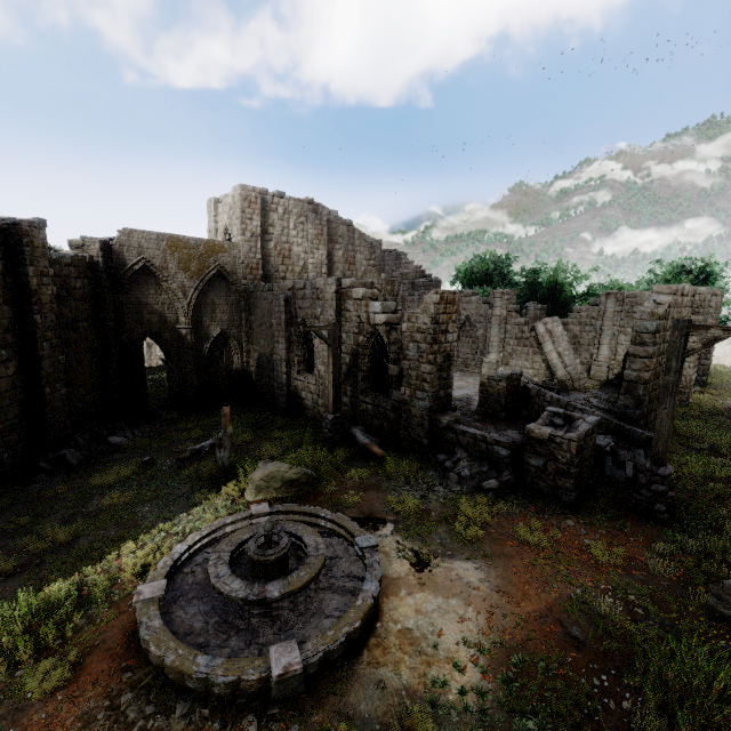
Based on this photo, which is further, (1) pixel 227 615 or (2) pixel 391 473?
(2) pixel 391 473

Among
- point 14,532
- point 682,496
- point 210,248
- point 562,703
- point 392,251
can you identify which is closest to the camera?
point 562,703

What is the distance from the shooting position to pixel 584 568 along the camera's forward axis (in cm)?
722

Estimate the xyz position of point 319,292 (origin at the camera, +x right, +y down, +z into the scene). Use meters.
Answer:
(-2.20, -3.44, 17.34)

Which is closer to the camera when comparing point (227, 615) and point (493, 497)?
point (227, 615)

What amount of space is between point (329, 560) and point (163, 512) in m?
5.41

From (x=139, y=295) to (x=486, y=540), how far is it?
19.9 meters

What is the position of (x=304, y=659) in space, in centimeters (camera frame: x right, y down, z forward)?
(-84, 403, 501)

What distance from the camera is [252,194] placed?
74.3 feet

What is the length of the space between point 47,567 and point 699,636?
39.5 ft

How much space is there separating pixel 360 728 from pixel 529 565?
14.3 ft

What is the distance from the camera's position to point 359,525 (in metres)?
7.97

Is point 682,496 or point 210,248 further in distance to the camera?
point 210,248

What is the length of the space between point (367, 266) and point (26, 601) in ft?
88.5

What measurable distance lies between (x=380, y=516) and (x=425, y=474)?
2.72 meters

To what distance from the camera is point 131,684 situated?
16.9 feet

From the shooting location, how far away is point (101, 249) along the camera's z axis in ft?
56.7

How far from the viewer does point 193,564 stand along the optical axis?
694cm

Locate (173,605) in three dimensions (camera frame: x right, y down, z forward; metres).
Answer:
(-3.16, 3.95, 6.00)

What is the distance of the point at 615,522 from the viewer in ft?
28.7

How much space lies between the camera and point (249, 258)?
23.1 meters

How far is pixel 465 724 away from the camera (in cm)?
460

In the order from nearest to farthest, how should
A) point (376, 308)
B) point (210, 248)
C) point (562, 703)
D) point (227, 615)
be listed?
1. point (562, 703)
2. point (227, 615)
3. point (376, 308)
4. point (210, 248)
